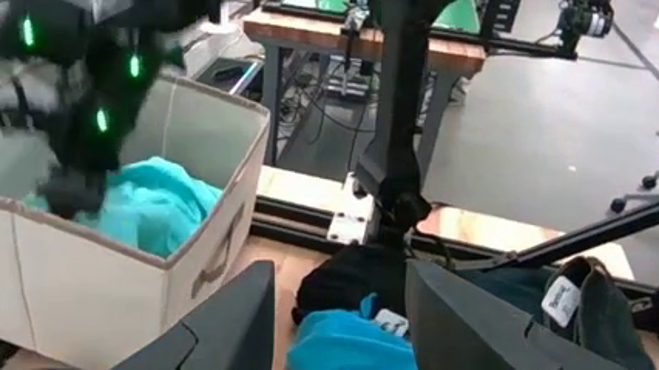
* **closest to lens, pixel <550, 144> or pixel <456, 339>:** pixel <456, 339>
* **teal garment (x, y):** <147, 204>
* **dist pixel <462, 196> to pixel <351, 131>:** 0.6 metres
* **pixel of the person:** can't see any person
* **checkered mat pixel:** checkered mat not found
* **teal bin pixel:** no teal bin in this image
